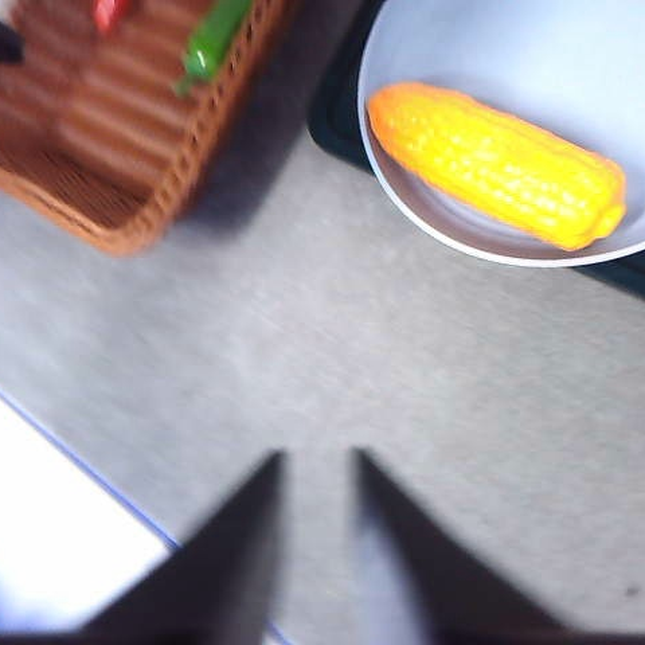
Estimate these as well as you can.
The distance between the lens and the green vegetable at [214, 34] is 356 mm.
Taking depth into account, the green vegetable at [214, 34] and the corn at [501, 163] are 189 mm apart.
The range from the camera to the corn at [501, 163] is 281 mm.
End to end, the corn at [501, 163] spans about 137 mm.
